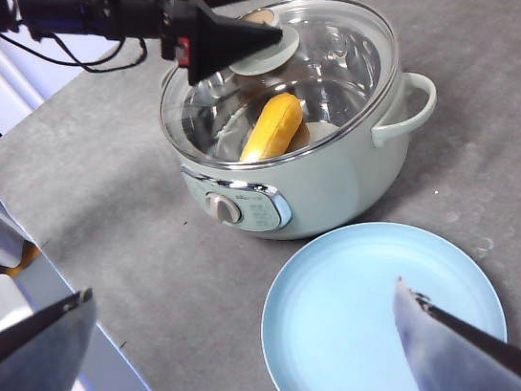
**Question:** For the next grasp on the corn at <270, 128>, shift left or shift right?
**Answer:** Right.

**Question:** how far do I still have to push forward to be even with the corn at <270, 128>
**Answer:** Around 354 mm.

